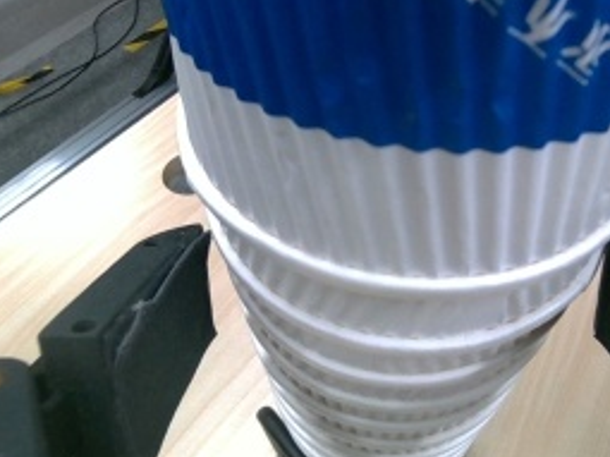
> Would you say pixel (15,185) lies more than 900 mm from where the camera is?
Yes.
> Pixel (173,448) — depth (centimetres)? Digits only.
31.8
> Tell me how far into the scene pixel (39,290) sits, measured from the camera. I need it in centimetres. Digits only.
38.9
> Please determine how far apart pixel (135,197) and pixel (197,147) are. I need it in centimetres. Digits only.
39.0
